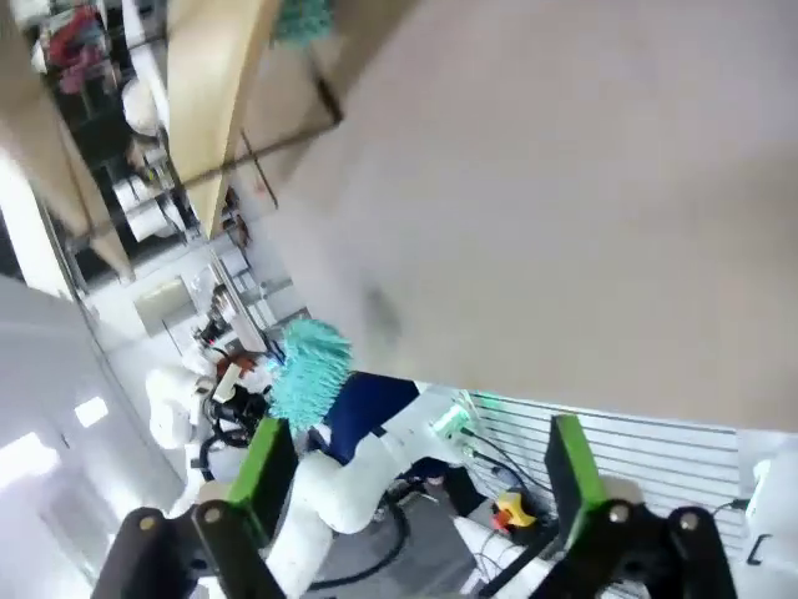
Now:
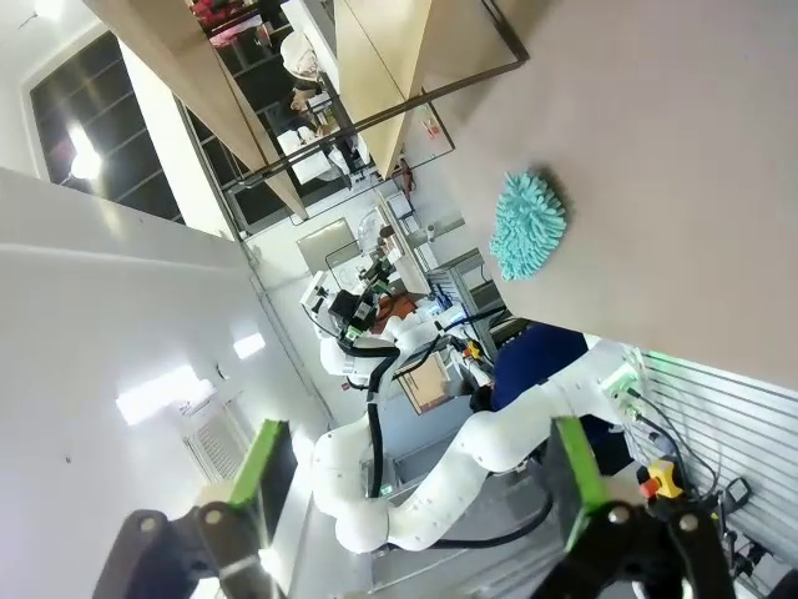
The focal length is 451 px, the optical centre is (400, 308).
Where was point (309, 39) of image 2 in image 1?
[153, 92]
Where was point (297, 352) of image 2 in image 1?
[140, 417]
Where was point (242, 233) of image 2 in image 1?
[80, 293]
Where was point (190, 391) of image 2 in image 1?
[38, 462]
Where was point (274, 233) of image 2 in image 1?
[112, 293]
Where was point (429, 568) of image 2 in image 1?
out of view
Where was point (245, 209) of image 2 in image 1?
[83, 267]
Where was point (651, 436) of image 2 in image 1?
[493, 470]
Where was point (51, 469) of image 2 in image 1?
out of view
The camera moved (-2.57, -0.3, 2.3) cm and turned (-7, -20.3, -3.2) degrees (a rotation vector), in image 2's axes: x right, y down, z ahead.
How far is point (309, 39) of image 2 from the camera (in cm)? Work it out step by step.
In image 1: (153, 92)
Lens distortion: too large to triangulate
Depth ≈ 181.0 cm
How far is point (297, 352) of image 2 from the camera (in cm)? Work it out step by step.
In image 1: (140, 417)
Lens distortion: too large to triangulate
Depth ≈ 527.7 cm
